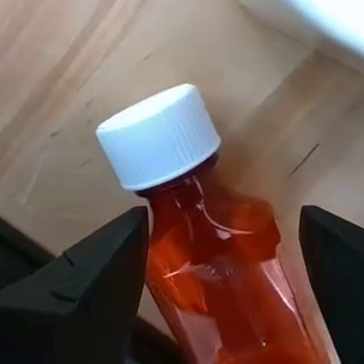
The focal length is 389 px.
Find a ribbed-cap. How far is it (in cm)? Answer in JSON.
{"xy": [160, 135], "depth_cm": 9.7}
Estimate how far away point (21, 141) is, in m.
0.12
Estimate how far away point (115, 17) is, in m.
0.11
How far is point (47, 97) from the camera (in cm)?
12.0
